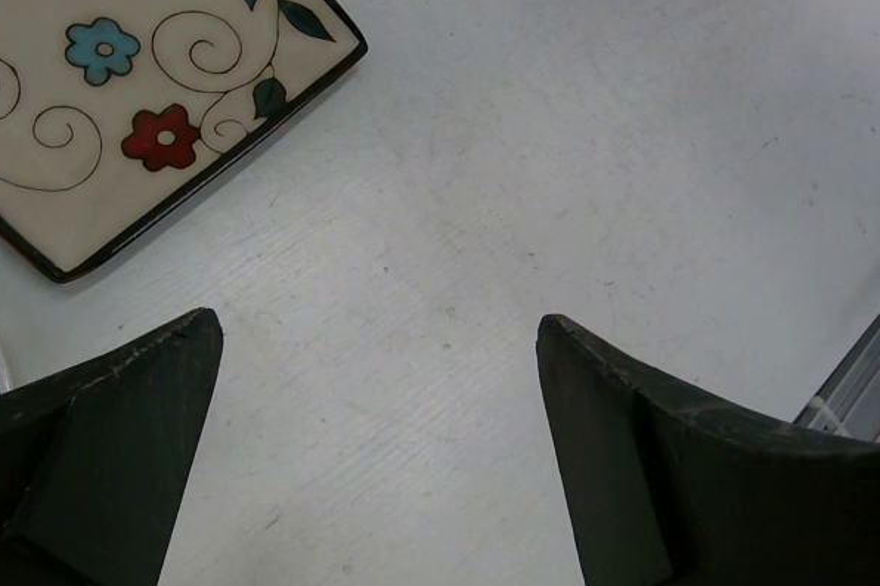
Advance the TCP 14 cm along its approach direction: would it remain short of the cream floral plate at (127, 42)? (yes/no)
yes
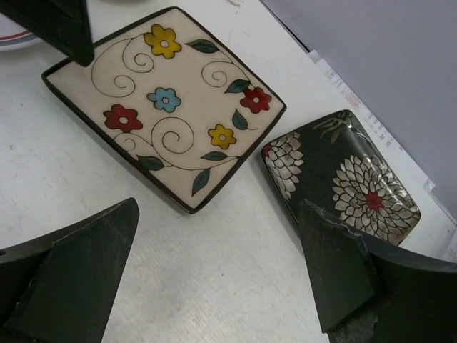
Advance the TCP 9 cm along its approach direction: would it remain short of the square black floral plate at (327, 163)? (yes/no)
yes
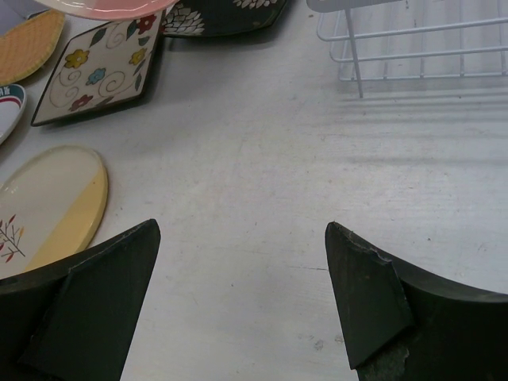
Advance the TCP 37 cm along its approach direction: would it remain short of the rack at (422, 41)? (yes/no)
no
